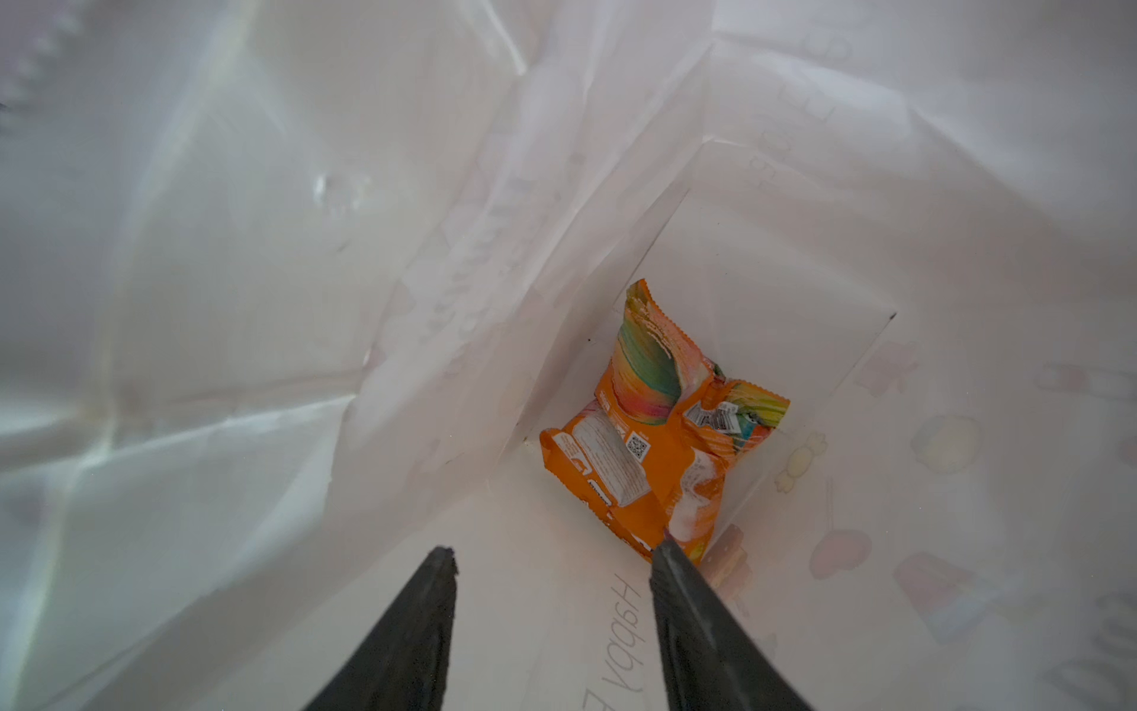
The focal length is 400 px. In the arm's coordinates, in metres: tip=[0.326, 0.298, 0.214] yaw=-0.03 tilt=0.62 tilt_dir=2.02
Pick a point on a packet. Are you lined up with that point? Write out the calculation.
Packet: at (645, 452)
Spot straight below the gripper: (624, 450)
Error right in the image ~ 0.013 m
Error up in the image ~ 0.001 m
Image right, in the arm's axes = (cos(yaw), sin(yaw)) = (cos(-0.03), sin(-0.03)) = (1.000, -0.030)
Image up, in the arm's axes = (-sin(yaw), cos(yaw)) = (0.030, 1.000)
Move = error right * image right + error up * image up = 0.013 * (1.000, -0.030) + 0.001 * (0.030, 1.000) = (0.013, 0.001) m
Goal = tip + move = (0.326, 0.298) + (0.013, 0.001) = (0.339, 0.299) m
Distance to move = sqrt(0.013**2 + 0.001**2) = 0.013 m
Lined up (within 0.02 m)? 0.013 < 0.02, so yes
